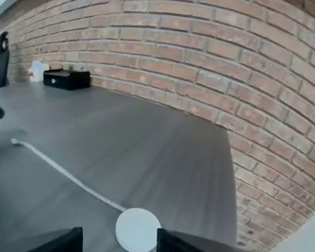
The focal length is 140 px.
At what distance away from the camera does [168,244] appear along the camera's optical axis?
0.068 metres

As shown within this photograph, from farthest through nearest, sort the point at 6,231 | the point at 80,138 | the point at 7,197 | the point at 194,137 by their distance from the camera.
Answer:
the point at 194,137, the point at 80,138, the point at 7,197, the point at 6,231

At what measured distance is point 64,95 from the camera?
1.711 feet

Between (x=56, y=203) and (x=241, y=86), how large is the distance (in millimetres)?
640

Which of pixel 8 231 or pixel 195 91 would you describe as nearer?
pixel 8 231

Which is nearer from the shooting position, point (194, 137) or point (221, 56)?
point (194, 137)

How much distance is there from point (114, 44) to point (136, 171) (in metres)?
0.633

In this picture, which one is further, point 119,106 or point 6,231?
point 119,106

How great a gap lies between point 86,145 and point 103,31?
2.075ft

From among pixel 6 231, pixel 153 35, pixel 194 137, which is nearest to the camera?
pixel 6 231

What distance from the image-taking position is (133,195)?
0.184m

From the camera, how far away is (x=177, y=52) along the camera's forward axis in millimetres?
565

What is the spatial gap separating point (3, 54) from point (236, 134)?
62.86 inches

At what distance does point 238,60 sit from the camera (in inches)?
19.95

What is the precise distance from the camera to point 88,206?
14.6 cm

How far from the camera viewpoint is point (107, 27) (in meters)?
0.613

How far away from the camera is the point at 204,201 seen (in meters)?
0.212

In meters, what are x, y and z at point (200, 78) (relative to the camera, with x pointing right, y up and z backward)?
(0.168, 0.183, -0.569)

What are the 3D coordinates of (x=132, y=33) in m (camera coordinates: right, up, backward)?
(-0.089, 0.407, -0.591)

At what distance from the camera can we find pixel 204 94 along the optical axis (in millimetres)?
581

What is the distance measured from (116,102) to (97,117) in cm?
17.1

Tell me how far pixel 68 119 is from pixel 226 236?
0.423 metres

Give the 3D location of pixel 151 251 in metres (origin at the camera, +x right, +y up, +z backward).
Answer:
(0.001, -0.135, -0.120)
